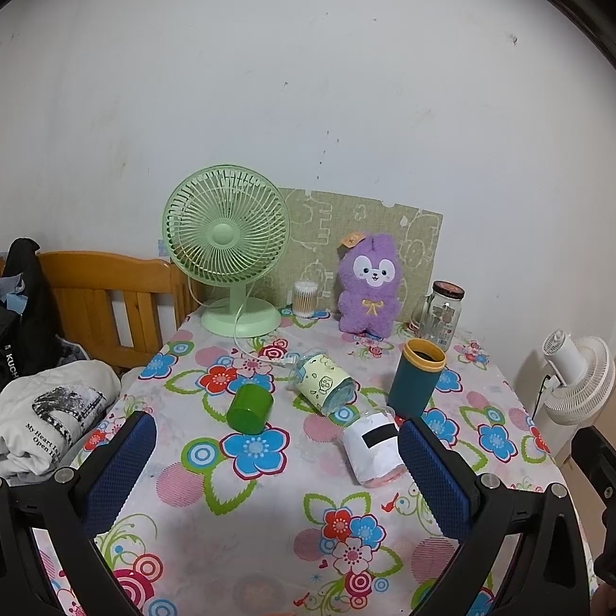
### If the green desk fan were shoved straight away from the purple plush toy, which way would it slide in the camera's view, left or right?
left

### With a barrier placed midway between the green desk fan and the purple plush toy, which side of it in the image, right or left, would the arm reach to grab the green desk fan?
left

